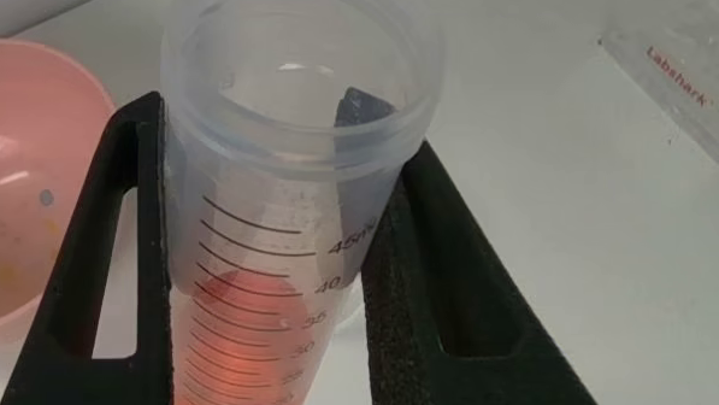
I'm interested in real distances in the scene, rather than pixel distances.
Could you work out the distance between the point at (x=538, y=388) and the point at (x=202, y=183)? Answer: Around 4.5 centimeters.
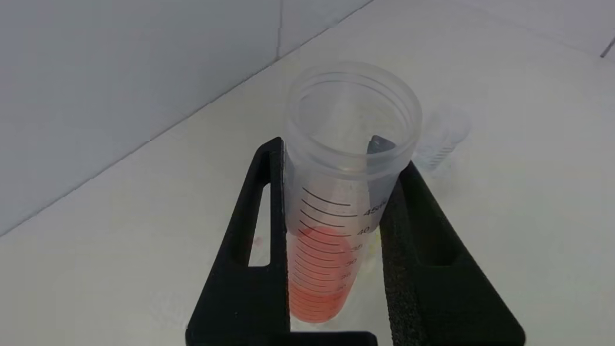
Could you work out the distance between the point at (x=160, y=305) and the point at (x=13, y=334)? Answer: Around 10.2 centimeters.
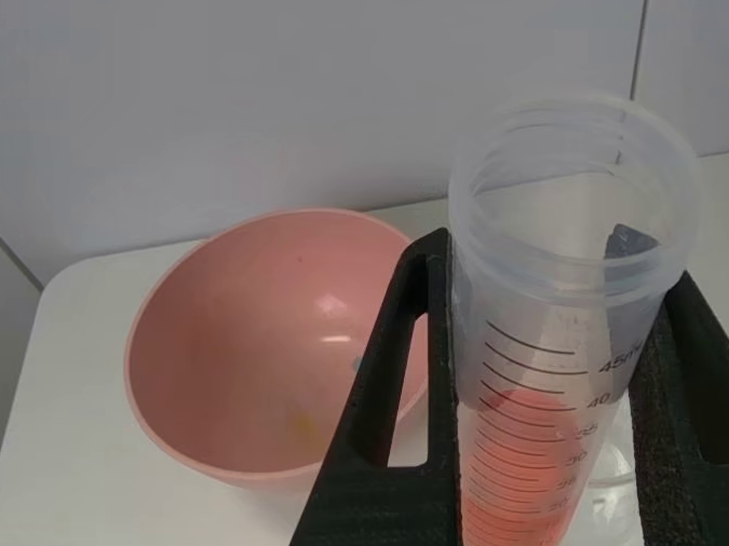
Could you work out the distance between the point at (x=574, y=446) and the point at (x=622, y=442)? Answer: Around 25.6 centimeters.
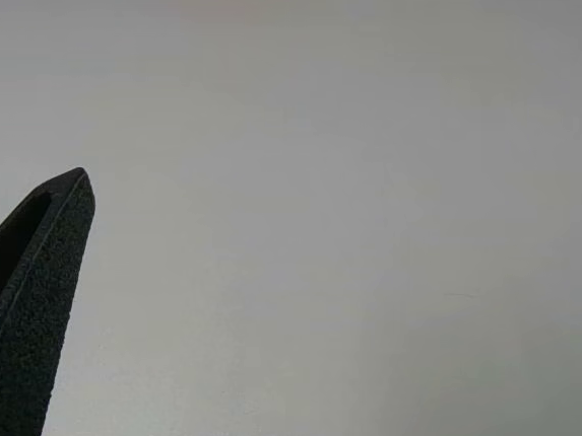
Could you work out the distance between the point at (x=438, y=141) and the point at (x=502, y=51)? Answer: Around 9.3 centimeters.
